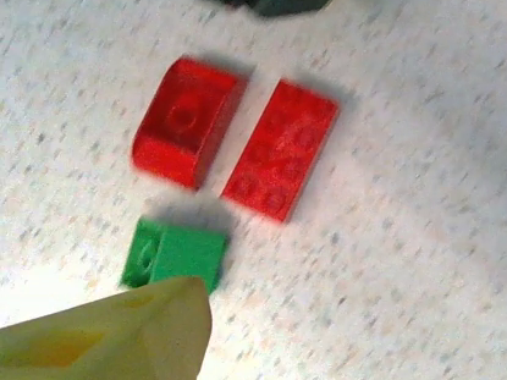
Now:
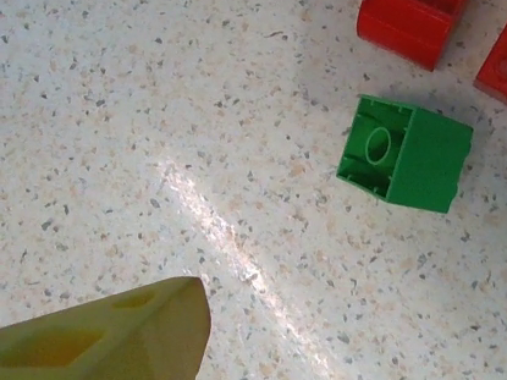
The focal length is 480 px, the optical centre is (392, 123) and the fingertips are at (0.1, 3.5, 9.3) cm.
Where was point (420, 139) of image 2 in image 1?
[184, 250]
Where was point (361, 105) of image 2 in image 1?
[138, 226]
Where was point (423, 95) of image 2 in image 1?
[193, 211]
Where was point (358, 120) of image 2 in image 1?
[135, 239]
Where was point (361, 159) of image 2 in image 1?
[137, 268]
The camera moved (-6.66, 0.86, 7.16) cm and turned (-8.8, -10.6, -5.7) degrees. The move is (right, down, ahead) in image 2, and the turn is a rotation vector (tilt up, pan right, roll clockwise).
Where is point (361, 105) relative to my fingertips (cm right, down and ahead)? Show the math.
In image 1: (138, 226)
Lens distortion: small
Without the rotation = (138, 226) rotated by (8.8, 10.6, 5.7) degrees = (241, 127)
Disparity in x = 241 - 361 = -120 px
Pixels from centre = 241 - 392 = -151 px
Depth = (focal length × move right - pixels from centre × move ahead) / disparity = (480 × (-6.66) - (-151) × 7.16) / (-120) = (-3196.8 - (-1081.16)) / (-120) = -2115.64 / (-120) = 17.6 cm
Right of the camera = (x - centre x) × depth / focal length = (361 - 392) × 17.6 / 480 = -1.1 cm
Down from the camera = (y - centre y) × depth / focal length = (105 - 123) × 17.6 / 480 = -0.7 cm
From the fingertips = (right, down, depth) - fingertips = (-1.1, -0.7, 17.6) - (0.1, 3.5, 9.3) = (-1.2, -4.2, 8.3) cm
If I closed now, would that point be between the fingertips? no
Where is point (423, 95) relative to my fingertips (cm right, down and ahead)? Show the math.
In image 1: (193, 211)
Lens distortion: small
Without the rotation = (193, 211) rotated by (8.8, 10.6, 5.7) degrees = (289, 119)
Disparity in x = 289 - 423 = -134 px
Pixels from centre = 289 - 392 = -103 px
Depth = (focal length × move right - pixels from centre × move ahead) / disparity = (480 × (-6.66) - (-103) × 7.16) / (-134) = (-3196.8 - (-737.48)) / (-134) = -2459.32 / (-134) = 18.4 cm
Right of the camera = (x - centre x) × depth / focal length = (423 - 392) × 18.4 / 480 = 1.2 cm
Down from the camera = (y - centre y) × depth / focal length = (95 - 123) × 18.4 / 480 = -1.1 cm
From the fingertips = (right, down, depth) - fingertips = (1.2, -1.1, 18.4) - (0.1, 3.5, 9.3) = (1.1, -4.6, 9.1) cm
If I closed now, would that point be between the fingertips? no
